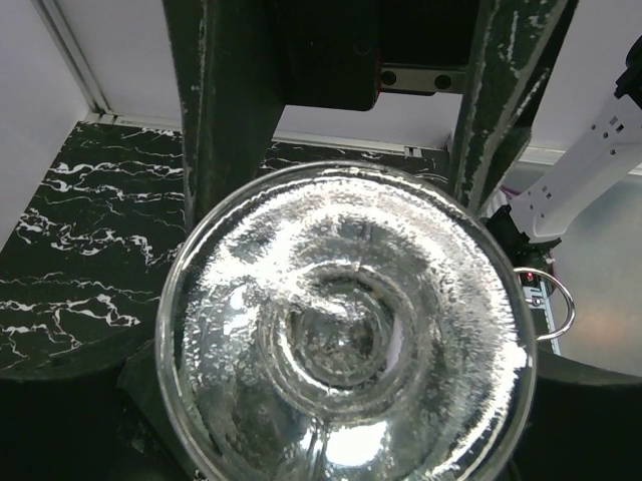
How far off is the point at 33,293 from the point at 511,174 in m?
0.85

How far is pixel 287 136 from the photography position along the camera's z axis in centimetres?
77.8

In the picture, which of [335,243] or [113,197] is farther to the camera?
[113,197]

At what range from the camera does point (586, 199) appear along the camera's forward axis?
0.45 m

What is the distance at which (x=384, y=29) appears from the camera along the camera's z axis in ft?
0.46

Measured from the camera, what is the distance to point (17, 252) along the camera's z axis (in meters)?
0.61

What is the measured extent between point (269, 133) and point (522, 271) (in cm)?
51.0

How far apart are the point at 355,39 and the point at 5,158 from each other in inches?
27.21

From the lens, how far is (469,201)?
0.306ft

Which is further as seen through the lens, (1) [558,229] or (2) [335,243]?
(1) [558,229]

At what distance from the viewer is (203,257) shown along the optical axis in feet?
0.20

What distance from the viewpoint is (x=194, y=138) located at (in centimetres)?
10.8

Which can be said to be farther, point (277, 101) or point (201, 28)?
point (277, 101)

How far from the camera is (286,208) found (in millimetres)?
66

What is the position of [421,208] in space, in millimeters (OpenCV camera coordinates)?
(17, -6, 66)

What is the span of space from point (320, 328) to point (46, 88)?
0.83m

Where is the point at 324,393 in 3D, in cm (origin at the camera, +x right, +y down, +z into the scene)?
(0.0, 2.1, 5.4)
